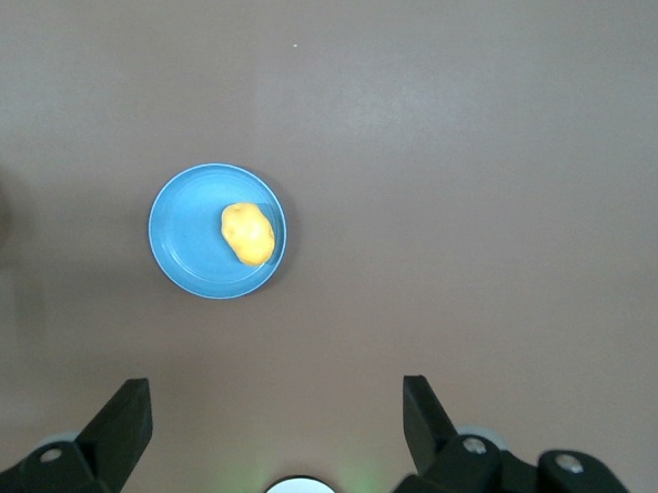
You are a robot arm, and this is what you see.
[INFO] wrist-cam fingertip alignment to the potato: 6.3 cm to the left and 0.4 cm up.
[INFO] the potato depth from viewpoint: 59.0 cm.
